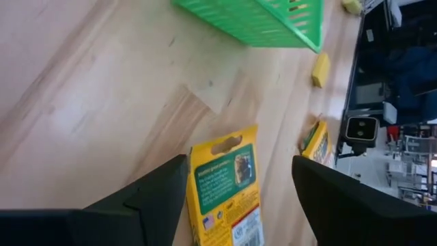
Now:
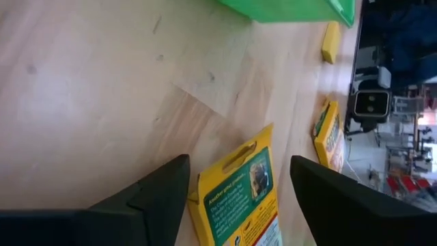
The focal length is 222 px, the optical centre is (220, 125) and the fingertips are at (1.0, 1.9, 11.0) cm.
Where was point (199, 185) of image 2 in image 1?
[191, 157]
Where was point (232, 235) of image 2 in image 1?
[215, 208]
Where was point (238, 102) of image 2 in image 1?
[230, 106]
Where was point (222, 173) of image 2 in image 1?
[210, 154]
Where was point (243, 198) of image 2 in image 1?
[227, 180]
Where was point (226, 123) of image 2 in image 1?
[219, 120]
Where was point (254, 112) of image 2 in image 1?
[243, 116]
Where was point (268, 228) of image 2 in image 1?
[249, 215]
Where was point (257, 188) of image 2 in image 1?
[240, 176]
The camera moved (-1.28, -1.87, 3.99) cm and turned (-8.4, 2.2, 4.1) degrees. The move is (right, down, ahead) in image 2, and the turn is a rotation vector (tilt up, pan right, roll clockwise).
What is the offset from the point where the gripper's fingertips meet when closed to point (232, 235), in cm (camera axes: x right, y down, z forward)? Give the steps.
Same point in image 1: (215, 208)
Lens distortion: small
With the camera's turn undone = (215, 208) rotated by (8.4, -2.2, -4.1) degrees = (211, 173)
Disparity in y = 173 − 235 = -62 px
Pixels from centre = 173 − 125 = 48 px
Depth = (focal length × move down − pixels from centre × move ahead) / disparity = (222 × (-1.87) − 48 × 3.99) / (-62) = (-415.14 − 191.52) / (-62) = -606.66 / (-62) = 9.8 cm
Right of the camera = (x − centre x) × depth / focal length = (232 − 220) × 9.8 / 222 = 0.5 cm
Down from the camera = (y − centre y) × depth / focal length = (235 − 125) × 9.8 / 222 = 4.9 cm
From the fingertips = (right, down, depth) − fingertips = (0.5, 4.9, 9.8) − (1.0, 1.9, 11.0) = (-0.5, 3.0, -1.2) cm
Between the fingers? no
